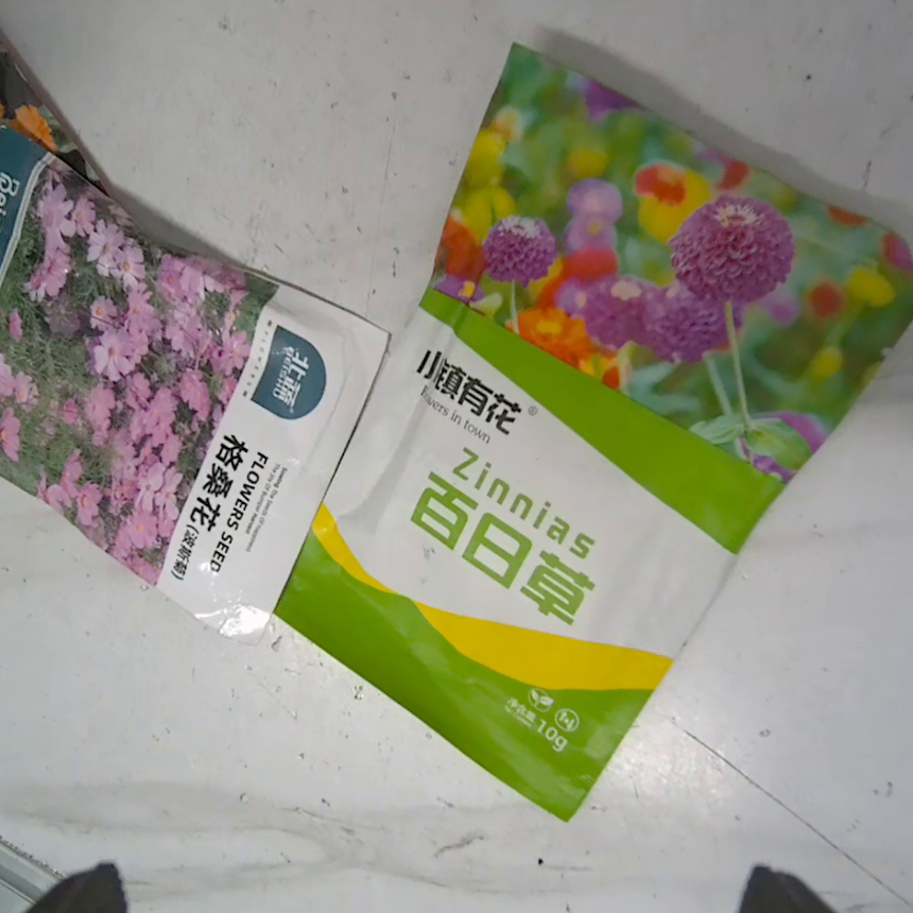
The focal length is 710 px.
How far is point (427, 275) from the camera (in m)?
0.220
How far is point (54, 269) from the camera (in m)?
0.271
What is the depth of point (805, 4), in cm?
17.5
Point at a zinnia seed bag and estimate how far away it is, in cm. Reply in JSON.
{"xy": [651, 331], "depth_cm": 19.1}
